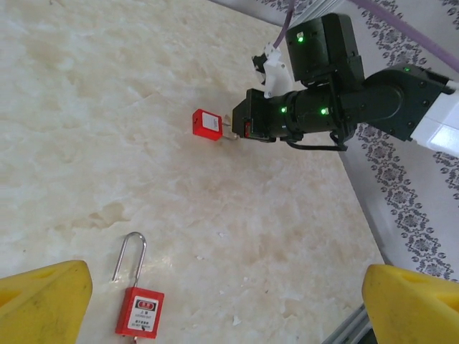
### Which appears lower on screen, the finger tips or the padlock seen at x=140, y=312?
the padlock seen at x=140, y=312

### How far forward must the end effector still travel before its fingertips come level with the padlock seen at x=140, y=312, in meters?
roughly 0.128 m

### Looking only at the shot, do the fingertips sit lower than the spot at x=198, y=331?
no

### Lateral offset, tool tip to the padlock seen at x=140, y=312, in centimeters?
left 8.9 cm

